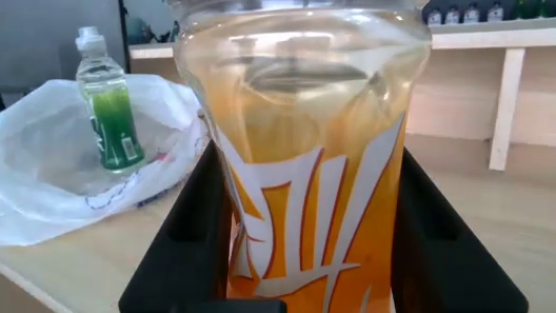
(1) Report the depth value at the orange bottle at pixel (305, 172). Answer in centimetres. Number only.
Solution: 7.9
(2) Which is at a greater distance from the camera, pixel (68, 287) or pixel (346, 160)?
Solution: pixel (68, 287)
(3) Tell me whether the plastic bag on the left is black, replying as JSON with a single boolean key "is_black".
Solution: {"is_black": false}
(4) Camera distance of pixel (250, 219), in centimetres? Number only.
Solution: 8.5
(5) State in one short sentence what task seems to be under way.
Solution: A gripper seems to be picking up or moving a bottle, perhaps to put it in or take it out of a plastic bag.
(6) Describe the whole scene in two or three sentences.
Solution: A clear bottle with an orange and white label fills the middle of the view, between the dark fingers of a gripper. Behind it on a light wooden surface, a white plastic bag lies on the left with a green-labelled bottle on it. A raised shelf runs along the back, with some small bottles on it at the upper right.
